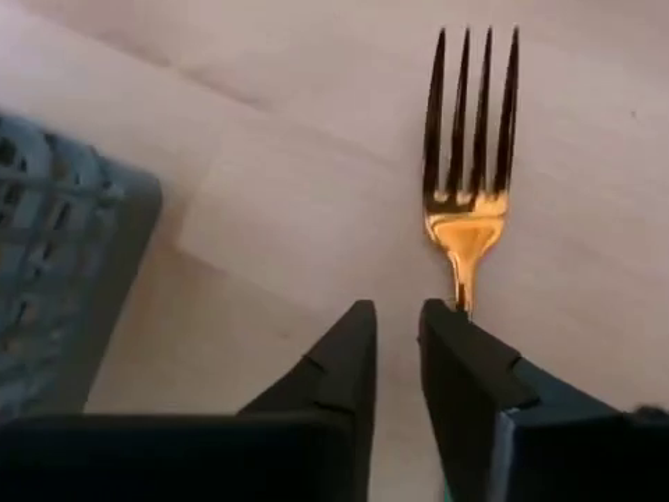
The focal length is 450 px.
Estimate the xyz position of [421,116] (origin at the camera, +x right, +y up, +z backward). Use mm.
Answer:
(25, 38, -127)

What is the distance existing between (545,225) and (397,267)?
0.042 m

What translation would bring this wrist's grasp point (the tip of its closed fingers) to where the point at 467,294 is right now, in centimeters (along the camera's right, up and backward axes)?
(2.0, 0.7, -1.2)

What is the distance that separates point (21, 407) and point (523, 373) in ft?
0.374

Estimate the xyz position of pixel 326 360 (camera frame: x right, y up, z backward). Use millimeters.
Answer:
(-1, -18, -74)

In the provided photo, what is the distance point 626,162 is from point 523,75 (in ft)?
0.119

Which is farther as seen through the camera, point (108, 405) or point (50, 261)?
point (108, 405)

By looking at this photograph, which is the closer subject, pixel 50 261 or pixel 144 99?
pixel 50 261

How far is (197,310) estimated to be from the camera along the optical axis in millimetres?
136

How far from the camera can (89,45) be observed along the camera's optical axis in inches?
5.68

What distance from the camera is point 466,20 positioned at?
0.413 ft

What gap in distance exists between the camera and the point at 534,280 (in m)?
0.121

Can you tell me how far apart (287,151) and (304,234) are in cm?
2.5

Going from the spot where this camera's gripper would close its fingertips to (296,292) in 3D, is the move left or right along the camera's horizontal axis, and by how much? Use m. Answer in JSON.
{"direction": "left", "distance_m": 0.026}

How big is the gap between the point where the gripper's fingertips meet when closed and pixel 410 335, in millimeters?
19

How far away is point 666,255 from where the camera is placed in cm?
11.5

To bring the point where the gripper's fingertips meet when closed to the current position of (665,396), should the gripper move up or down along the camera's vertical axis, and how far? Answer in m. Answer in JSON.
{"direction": "down", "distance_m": 0.020}

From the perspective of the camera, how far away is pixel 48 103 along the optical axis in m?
0.146

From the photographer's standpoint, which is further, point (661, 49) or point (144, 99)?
point (144, 99)

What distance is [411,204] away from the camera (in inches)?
4.99

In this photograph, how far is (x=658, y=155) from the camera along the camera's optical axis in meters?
0.116

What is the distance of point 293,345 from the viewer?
13.1 centimetres

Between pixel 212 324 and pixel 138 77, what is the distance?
7.9 centimetres

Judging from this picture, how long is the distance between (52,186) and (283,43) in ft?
0.246

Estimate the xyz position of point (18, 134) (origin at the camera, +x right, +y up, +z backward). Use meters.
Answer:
(-0.060, 0.022, -0.089)
